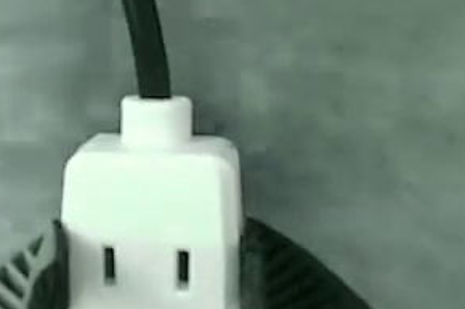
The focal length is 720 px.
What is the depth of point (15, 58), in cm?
12.1
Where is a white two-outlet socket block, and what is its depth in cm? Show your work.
Pixel: (151, 200)
Endpoints: (70, 267), (240, 270)
Size in pixels = sqrt((240 - 70)^2 + (270 - 267)^2) = 170 px
Physical size ≈ 2.7 cm
Distance from the camera = focal length * physical size / size in pixels = 720 * 2.7 / 170 = 11.4 cm
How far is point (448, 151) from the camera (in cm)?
13.1
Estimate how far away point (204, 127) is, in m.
0.127
